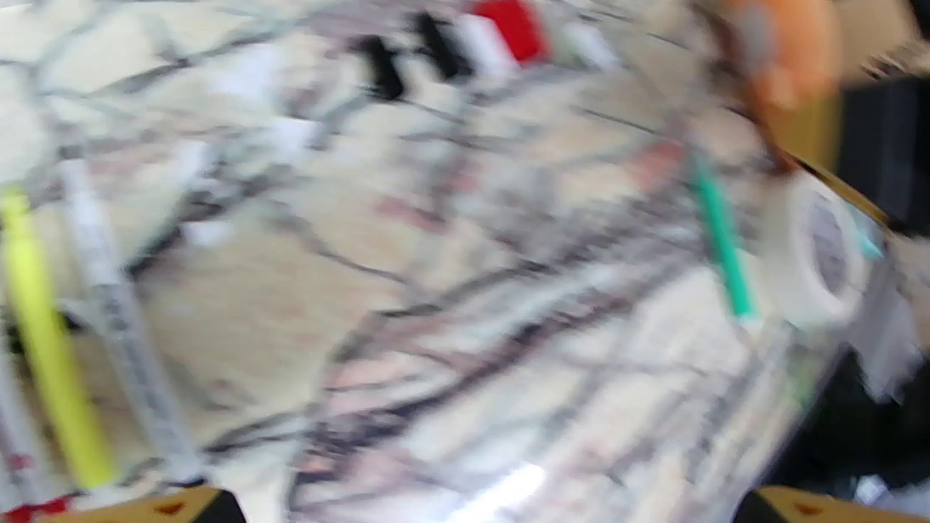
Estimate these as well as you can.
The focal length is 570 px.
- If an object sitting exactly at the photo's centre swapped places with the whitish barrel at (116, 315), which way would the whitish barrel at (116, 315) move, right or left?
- Right.
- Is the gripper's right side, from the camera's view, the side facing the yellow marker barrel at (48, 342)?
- No.
